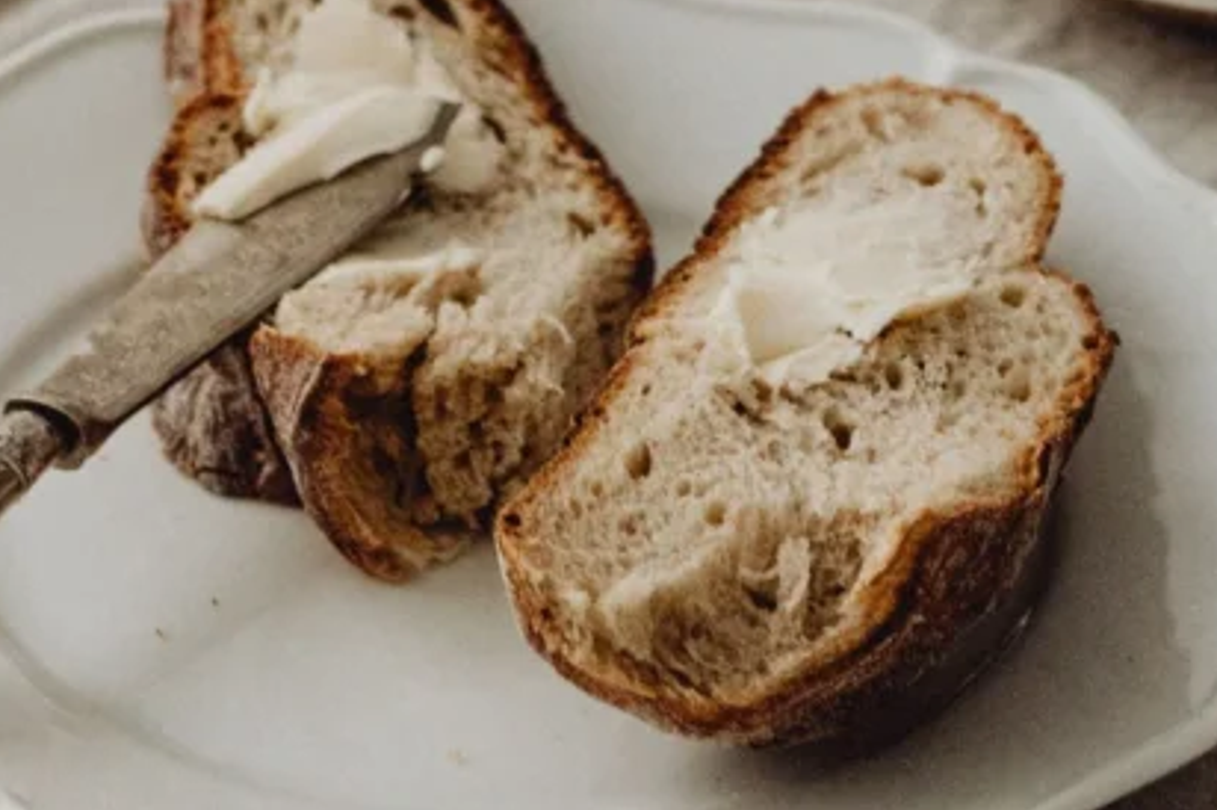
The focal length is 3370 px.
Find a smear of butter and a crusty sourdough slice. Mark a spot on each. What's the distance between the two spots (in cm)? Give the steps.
Smear of butter: pixel (347, 110), depth: about 50.8 cm
Crusty sourdough slice: pixel (435, 279), depth: about 49.4 cm
Difference across the image: about 2.9 cm
Depth difference = 50.8 - 49.4 = 1.4 cm
Distance = sqrt(difference across the image^2 + depth difference^2) = sqrt(2.9^2 + 1.4^2) = 3.2 cm
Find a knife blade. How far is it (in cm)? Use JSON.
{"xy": [217, 294], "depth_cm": 48.4}
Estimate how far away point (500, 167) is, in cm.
52.2
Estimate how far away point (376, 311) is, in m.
0.489
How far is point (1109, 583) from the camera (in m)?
0.469
